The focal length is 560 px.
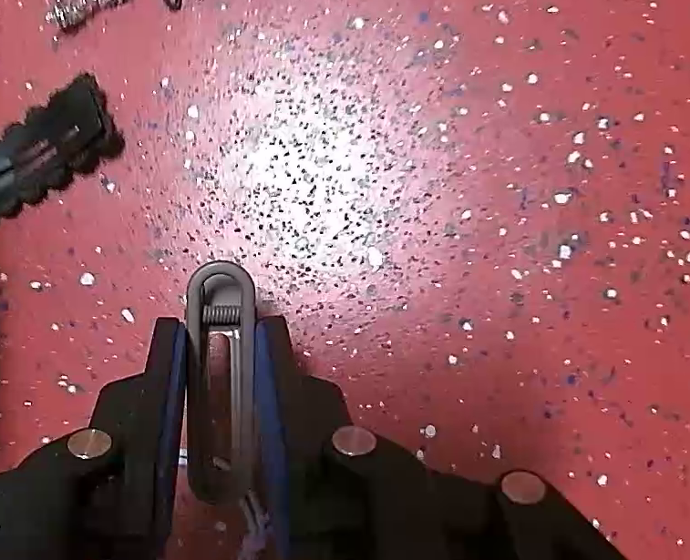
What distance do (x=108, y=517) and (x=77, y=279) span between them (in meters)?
0.11

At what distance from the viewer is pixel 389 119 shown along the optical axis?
0.526ft

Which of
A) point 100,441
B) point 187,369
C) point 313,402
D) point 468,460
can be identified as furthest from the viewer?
point 468,460

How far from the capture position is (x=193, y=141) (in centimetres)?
16.1

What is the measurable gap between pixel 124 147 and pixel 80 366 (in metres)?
0.07

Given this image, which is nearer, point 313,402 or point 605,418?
point 313,402

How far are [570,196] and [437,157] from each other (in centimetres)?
4.3

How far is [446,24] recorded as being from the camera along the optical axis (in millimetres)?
162

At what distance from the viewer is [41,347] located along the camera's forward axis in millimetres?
156

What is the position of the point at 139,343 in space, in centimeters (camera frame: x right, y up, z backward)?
(-5.9, -2.0, -15.6)

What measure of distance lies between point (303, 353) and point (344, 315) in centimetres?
1.5

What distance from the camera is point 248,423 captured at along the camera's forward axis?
0.12m

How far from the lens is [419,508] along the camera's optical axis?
74mm

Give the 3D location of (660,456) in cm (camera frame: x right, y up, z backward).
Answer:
(10.2, -5.8, -15.1)

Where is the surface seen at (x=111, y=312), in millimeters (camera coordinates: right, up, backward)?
(-68, -11, -157)

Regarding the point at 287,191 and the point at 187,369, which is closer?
the point at 187,369

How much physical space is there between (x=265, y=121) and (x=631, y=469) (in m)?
0.16

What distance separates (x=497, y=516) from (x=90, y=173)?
14.9 cm

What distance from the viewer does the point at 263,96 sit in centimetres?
16.1

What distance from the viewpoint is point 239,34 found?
0.535 feet

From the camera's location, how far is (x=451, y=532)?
0.254 feet

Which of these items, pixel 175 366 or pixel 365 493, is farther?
pixel 175 366

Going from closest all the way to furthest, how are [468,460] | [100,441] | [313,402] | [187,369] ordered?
[100,441]
[313,402]
[187,369]
[468,460]
